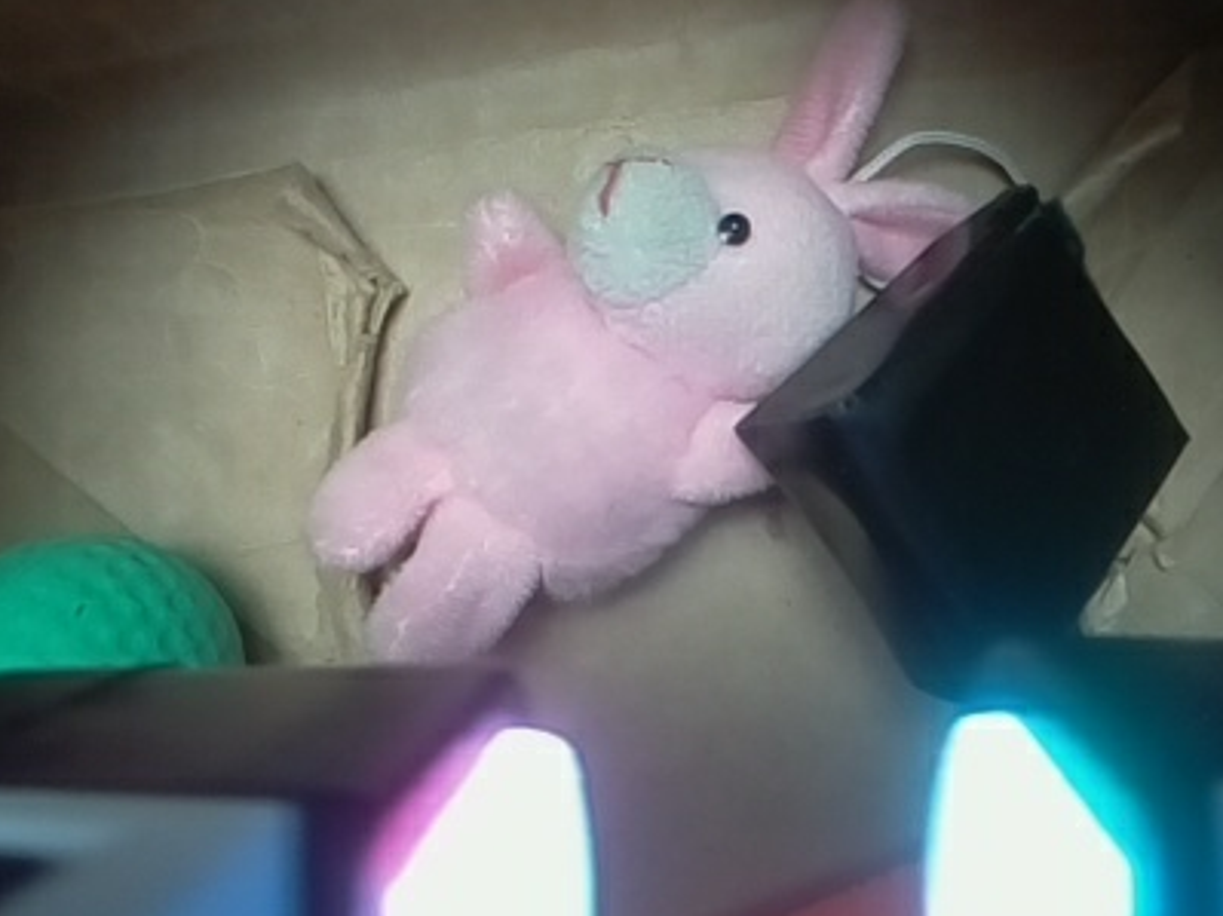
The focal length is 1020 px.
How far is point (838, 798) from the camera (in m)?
0.145
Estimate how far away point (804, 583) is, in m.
0.148
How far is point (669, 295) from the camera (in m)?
0.122
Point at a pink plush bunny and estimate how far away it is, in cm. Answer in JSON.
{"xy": [562, 439], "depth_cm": 12.5}
